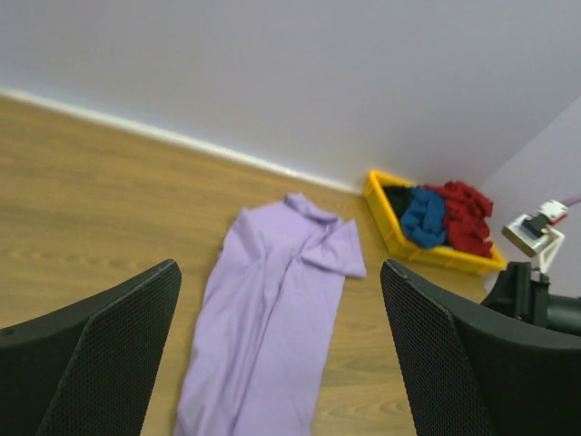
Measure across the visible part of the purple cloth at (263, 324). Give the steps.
Physical size ≈ 20.2 cm
Endpoints: (203, 303), (327, 346)
Apparent size = √((327 - 203)² + (346 - 303)²) = 131 px
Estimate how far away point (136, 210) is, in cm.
56.3
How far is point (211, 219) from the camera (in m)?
0.63
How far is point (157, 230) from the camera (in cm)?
55.6
